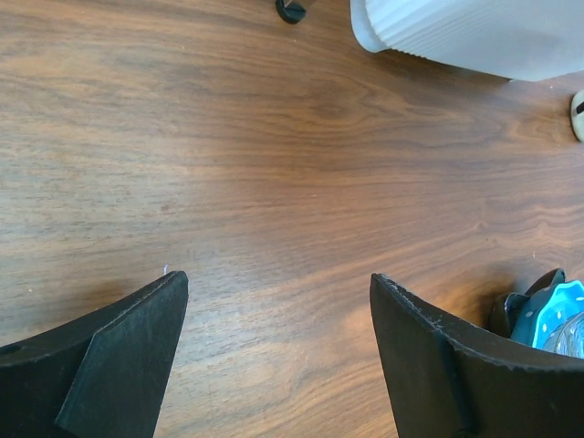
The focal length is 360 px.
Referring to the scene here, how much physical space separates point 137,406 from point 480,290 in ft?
1.255

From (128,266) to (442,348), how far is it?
0.174 m

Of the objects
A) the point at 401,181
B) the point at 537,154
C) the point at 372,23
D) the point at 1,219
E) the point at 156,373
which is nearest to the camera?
the point at 156,373

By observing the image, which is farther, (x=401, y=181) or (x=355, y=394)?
(x=401, y=181)

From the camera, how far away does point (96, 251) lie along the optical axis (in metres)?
0.190

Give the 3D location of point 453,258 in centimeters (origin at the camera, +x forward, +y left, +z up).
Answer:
(36.4, -16.0, -3.8)

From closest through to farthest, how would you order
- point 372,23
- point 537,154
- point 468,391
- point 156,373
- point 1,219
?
point 468,391
point 156,373
point 1,219
point 372,23
point 537,154

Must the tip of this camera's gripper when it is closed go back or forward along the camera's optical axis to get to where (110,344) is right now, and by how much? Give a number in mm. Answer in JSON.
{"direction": "back", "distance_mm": 64}

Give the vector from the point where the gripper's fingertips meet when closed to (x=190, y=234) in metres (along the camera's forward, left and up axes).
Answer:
(0.070, 0.058, 0.016)

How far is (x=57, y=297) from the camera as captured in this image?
0.179 meters

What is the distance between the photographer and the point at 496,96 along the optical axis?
0.425 metres

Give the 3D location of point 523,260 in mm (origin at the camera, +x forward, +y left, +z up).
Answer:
(446, -286, -49)

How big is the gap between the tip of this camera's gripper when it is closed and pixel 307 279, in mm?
118

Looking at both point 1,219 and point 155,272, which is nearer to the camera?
point 1,219

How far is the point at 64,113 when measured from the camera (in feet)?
0.603

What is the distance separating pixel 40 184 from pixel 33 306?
0.060 meters

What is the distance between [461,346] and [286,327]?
189mm

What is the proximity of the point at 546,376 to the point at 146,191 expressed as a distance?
202 millimetres

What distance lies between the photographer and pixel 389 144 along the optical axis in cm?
31.8

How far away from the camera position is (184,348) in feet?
0.701

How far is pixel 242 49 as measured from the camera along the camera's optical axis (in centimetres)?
24.1

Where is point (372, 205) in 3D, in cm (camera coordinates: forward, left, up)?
(30.4, -6.4, 1.4)

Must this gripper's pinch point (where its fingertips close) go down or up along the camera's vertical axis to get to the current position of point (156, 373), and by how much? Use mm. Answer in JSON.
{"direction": "down", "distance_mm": 24}

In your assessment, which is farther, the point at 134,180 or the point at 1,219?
the point at 134,180

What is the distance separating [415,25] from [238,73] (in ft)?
0.441

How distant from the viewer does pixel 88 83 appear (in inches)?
7.49

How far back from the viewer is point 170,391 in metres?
0.208
